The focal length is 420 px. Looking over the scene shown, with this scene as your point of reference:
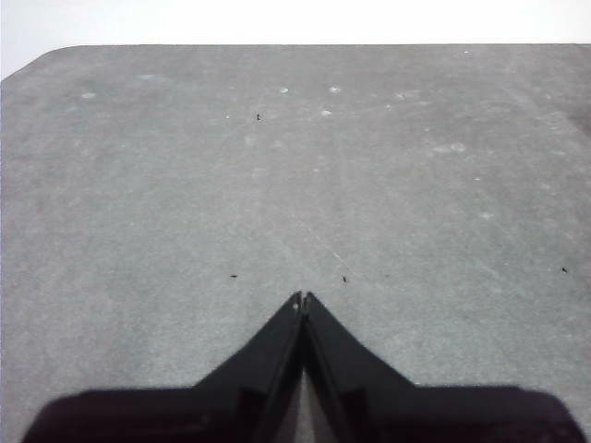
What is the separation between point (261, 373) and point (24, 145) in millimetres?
424

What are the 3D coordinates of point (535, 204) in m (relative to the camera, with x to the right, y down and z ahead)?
(0.184, -0.014, 0.333)

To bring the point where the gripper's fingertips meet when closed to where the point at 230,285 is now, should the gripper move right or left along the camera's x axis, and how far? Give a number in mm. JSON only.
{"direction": "left", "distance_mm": 45}

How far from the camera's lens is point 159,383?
212 mm

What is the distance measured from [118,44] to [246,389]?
0.722 metres

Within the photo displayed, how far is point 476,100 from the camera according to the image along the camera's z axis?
0.493m

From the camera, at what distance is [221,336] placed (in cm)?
23.4

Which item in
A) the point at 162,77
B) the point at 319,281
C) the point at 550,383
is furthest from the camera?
the point at 162,77

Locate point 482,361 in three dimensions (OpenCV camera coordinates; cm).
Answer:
(9.5, 7.4, 22.3)

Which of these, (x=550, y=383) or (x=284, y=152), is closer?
(x=550, y=383)

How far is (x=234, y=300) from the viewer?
25.4 centimetres

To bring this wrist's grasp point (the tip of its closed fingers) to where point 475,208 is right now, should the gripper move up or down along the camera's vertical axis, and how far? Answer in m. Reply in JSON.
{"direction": "up", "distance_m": 0.038}

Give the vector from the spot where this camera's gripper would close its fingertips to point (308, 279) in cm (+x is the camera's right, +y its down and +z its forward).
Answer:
(0.4, 1.0, 13.5)

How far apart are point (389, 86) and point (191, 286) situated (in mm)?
382

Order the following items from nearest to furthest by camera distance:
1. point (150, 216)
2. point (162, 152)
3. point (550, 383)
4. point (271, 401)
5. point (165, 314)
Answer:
point (271, 401) < point (550, 383) < point (165, 314) < point (150, 216) < point (162, 152)

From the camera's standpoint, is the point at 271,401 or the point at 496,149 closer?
the point at 271,401

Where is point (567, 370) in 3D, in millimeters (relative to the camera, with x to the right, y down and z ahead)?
(138, 77, 219)

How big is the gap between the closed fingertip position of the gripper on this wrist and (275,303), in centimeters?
12.3

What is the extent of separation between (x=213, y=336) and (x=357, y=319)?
0.082 m

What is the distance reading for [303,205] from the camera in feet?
1.084

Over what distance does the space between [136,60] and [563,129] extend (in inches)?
21.54

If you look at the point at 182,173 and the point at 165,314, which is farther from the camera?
the point at 182,173

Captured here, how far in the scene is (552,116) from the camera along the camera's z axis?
18.02 inches

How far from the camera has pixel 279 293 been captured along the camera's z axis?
259 mm

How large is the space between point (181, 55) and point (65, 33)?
0.191 metres

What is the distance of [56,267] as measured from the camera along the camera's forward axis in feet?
0.904

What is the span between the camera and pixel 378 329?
23.8 cm
